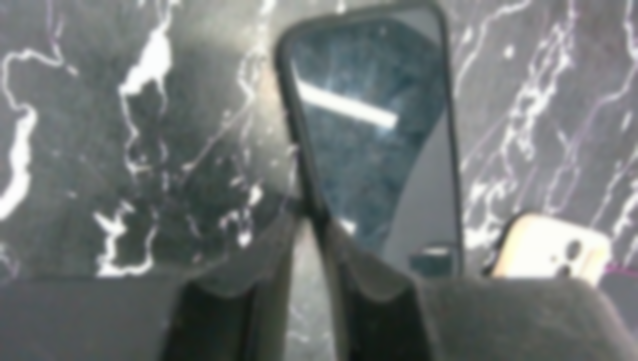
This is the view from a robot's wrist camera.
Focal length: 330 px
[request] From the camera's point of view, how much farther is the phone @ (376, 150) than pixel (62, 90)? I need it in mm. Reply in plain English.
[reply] Along the optical axis, the phone @ (376, 150) is offset behind pixel (62, 90) by 39 millimeters.
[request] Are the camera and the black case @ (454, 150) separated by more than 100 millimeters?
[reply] yes
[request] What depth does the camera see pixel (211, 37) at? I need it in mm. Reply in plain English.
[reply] In this image, the depth of pixel (211, 37) is roughly 129 millimeters.
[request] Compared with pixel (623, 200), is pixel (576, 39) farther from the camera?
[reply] no
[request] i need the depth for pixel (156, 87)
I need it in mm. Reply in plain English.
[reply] Measured from the camera, pixel (156, 87) is 129 millimeters away.
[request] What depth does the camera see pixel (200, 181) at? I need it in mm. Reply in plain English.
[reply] Looking through the camera, pixel (200, 181) is about 143 millimeters away.
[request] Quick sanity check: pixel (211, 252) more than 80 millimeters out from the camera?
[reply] yes
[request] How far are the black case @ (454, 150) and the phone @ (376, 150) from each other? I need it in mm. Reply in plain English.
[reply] The segment joining the black case @ (454, 150) and the phone @ (376, 150) has a length of 42 millimeters.
